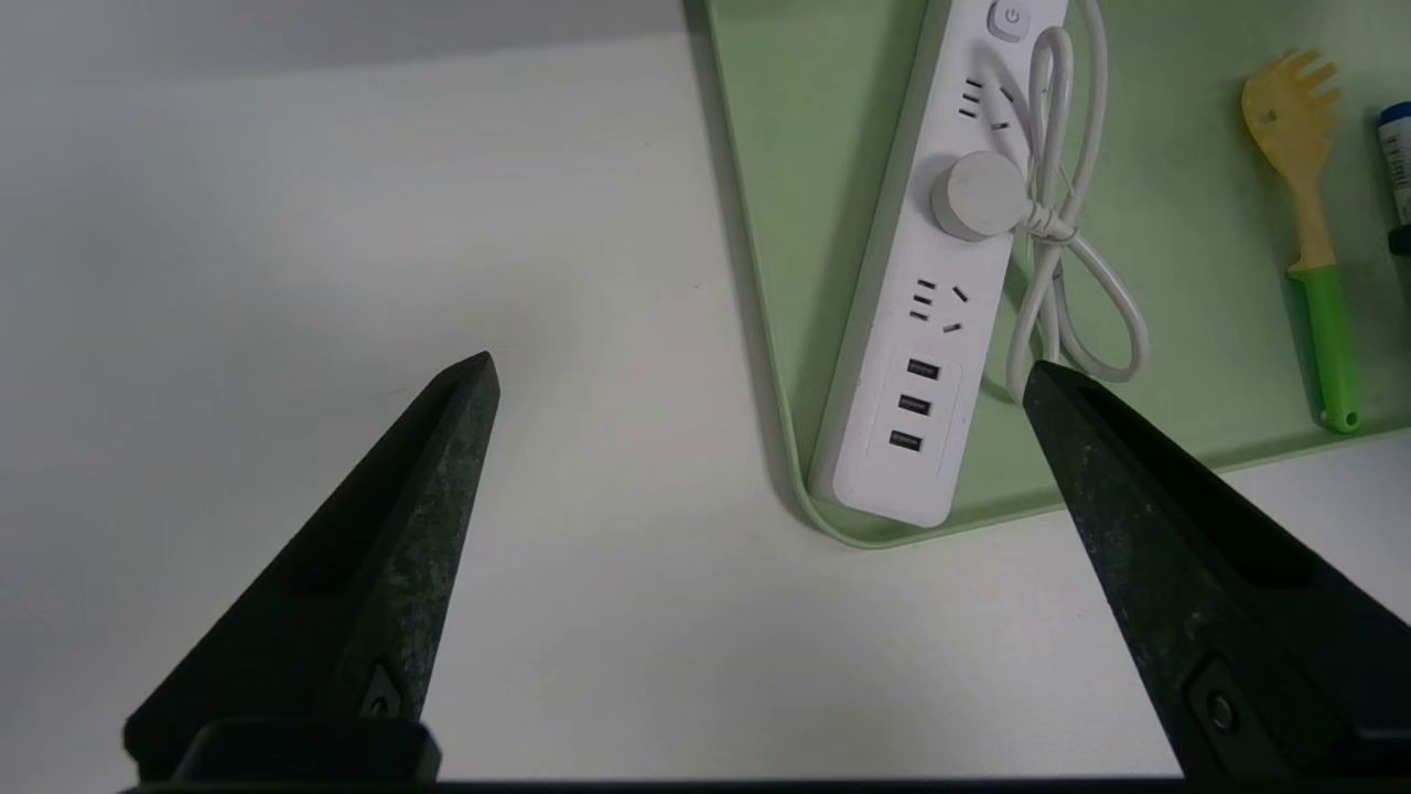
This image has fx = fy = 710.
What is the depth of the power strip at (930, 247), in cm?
27.6
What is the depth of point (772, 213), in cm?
29.7
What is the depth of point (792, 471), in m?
0.281
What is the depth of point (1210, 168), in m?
0.330
